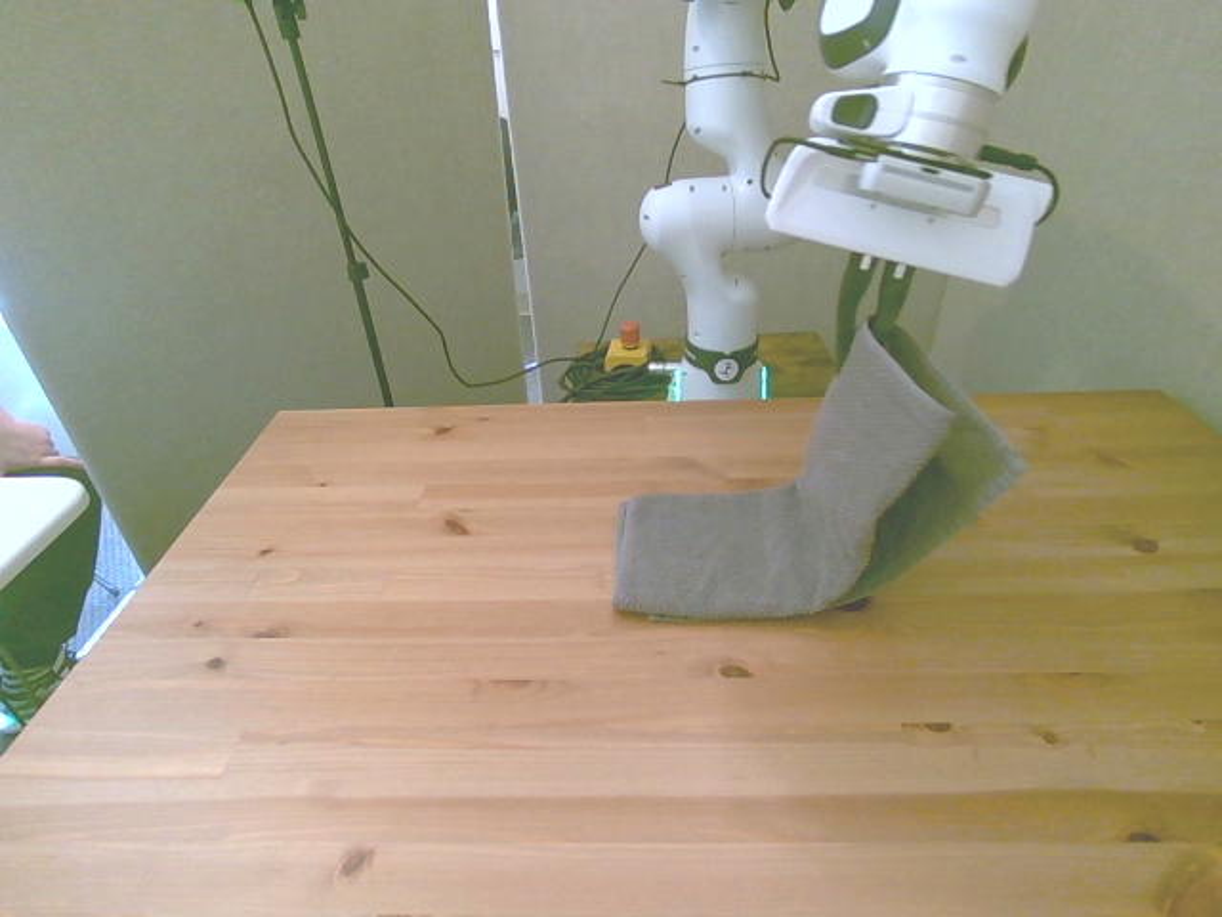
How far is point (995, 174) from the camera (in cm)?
55.4
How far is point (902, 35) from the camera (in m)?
0.543
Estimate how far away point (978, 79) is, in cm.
51.5
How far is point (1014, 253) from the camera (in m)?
0.565
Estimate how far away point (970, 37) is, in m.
0.509
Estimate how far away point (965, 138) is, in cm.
53.0
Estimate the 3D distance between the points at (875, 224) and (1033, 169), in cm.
11.8
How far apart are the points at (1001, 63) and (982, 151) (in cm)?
5.8
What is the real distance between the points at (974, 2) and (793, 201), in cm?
16.7
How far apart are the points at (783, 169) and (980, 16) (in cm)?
15.5
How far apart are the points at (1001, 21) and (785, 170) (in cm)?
16.4
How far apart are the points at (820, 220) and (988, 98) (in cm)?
13.5
